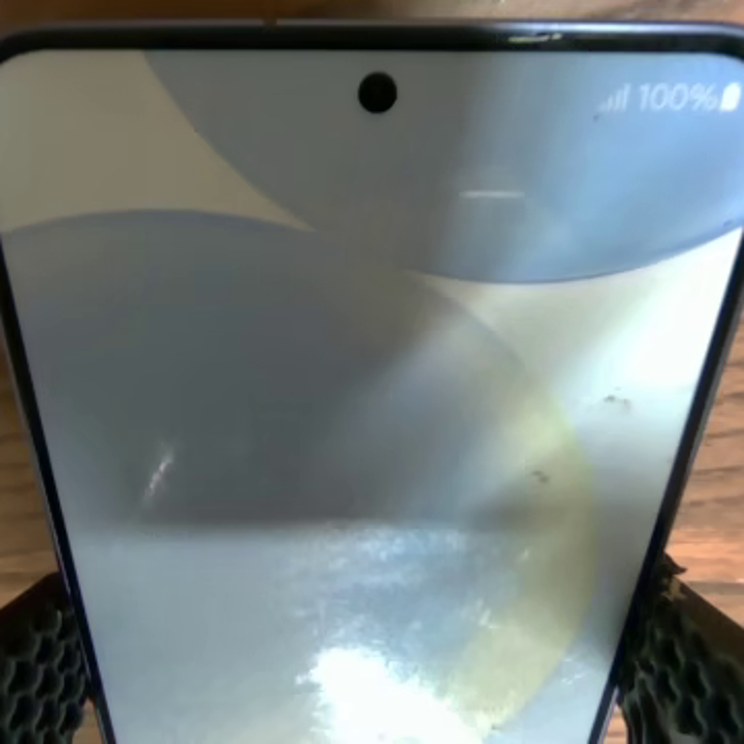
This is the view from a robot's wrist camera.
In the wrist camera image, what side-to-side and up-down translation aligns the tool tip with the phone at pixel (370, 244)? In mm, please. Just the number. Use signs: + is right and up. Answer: (5, 54)
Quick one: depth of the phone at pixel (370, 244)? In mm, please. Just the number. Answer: 66
